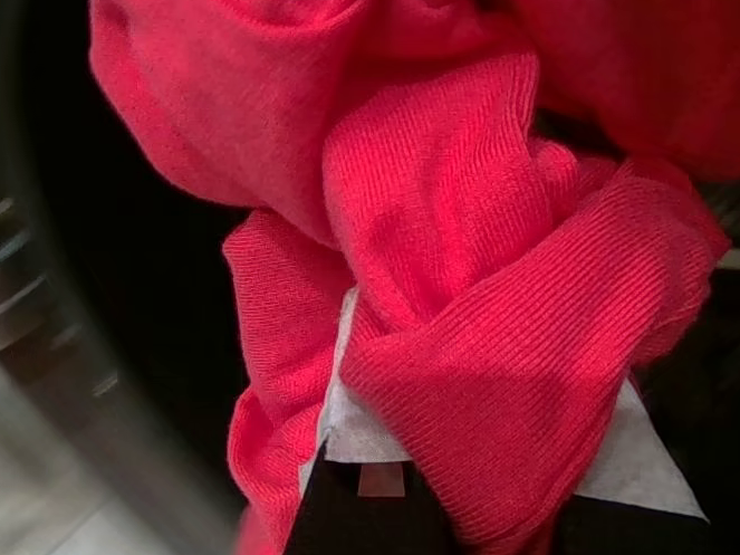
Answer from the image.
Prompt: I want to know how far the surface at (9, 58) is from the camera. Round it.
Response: 31 centimetres

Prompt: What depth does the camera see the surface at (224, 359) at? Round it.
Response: 44 centimetres

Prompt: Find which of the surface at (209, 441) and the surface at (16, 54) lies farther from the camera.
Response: the surface at (209, 441)

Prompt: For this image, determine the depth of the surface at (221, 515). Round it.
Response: 43 centimetres

